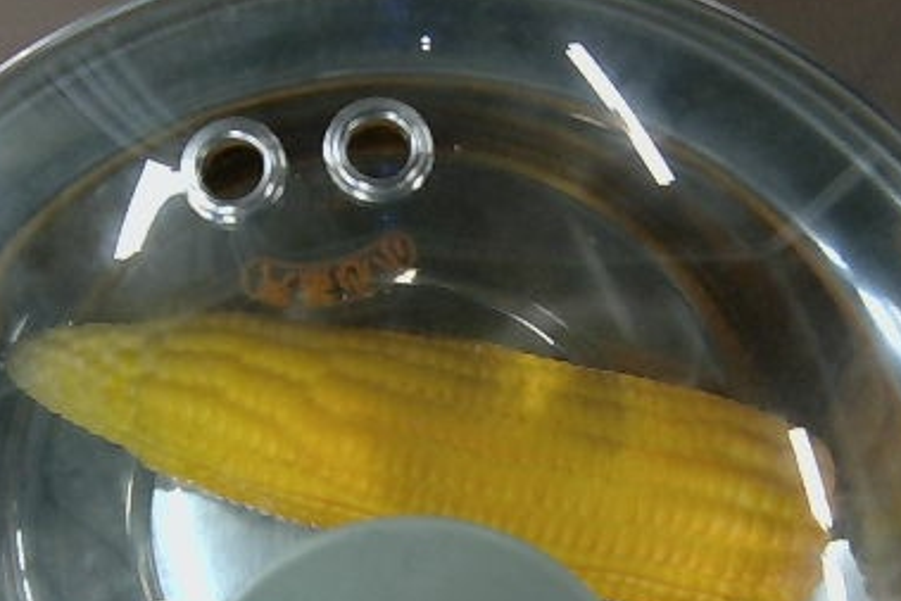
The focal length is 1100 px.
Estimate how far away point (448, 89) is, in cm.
19.2
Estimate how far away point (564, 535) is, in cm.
22.6
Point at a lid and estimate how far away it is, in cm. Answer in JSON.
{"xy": [505, 241], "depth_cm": 24.7}
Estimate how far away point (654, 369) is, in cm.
25.7
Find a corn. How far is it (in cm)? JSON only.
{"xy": [662, 490], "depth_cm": 22.4}
